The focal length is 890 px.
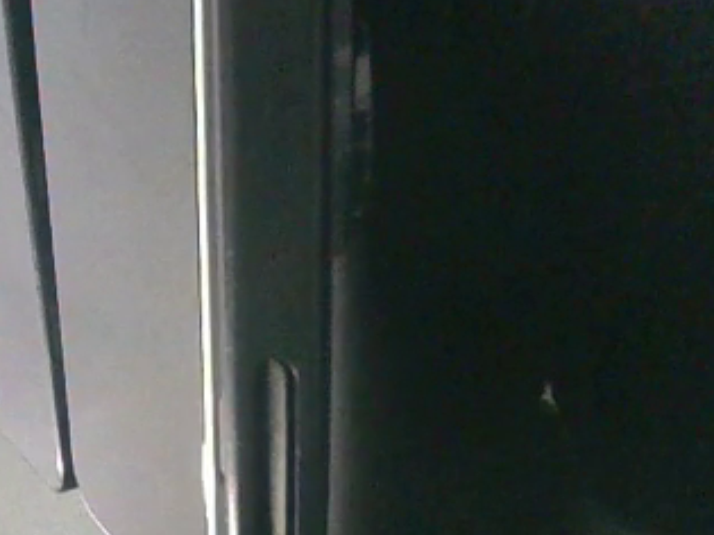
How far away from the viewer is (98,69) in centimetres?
17.0

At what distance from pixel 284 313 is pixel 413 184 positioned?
5.2 cm

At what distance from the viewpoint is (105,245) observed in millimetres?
182

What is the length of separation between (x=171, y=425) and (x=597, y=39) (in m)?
0.112

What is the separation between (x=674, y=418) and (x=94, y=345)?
0.452ft

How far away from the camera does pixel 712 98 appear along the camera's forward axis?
0.282 feet

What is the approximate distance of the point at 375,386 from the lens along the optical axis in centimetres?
12.9

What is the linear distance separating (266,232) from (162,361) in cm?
10.9

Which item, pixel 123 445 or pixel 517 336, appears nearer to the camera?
pixel 517 336

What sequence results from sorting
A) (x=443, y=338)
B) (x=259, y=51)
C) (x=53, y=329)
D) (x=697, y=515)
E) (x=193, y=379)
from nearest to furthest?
(x=259, y=51) < (x=697, y=515) < (x=443, y=338) < (x=193, y=379) < (x=53, y=329)

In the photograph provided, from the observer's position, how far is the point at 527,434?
0.356 ft

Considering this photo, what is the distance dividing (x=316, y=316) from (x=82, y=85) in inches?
4.99

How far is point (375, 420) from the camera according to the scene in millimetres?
131

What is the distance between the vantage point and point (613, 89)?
0.306ft

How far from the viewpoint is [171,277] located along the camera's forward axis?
160 millimetres

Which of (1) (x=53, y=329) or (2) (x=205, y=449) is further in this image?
(1) (x=53, y=329)

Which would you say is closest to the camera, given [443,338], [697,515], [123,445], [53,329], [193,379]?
[697,515]

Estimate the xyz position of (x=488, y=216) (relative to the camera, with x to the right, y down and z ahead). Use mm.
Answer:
(15, -6, 108)

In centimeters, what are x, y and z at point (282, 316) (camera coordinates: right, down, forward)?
(-0.6, 0.4, 6.8)

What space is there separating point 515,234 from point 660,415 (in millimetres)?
26

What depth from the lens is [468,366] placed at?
0.114 metres

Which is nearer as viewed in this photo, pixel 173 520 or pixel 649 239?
pixel 649 239

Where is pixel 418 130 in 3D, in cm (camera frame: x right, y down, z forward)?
(0.7, -1.7, 11.5)
